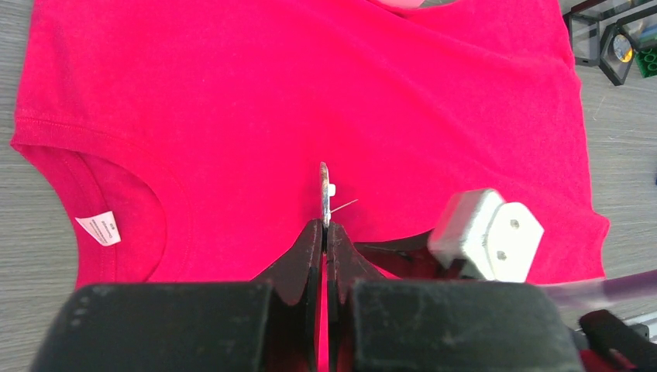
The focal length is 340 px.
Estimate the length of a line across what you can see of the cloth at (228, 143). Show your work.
Physical span ≈ 66.6 cm
Edge pixels: (12, 143), (586, 143)
Apparent span = 586 − 12 = 574 px
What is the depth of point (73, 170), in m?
0.26
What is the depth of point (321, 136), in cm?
33.4
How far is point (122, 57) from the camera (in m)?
0.27
